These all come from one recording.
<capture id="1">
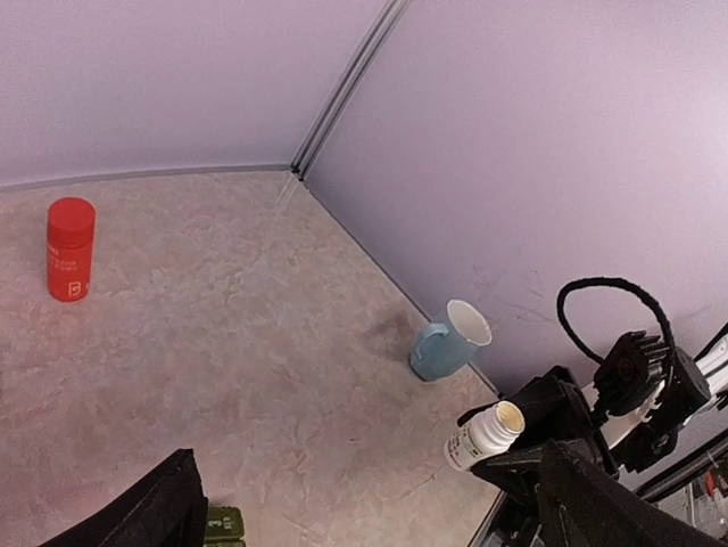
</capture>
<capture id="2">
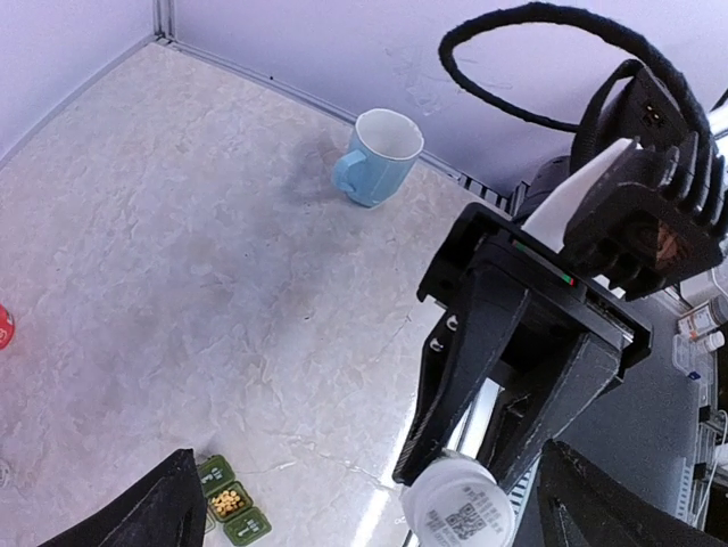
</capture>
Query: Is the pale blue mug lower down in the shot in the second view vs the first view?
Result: no
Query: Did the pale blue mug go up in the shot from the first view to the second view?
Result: yes
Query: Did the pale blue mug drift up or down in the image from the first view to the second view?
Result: up
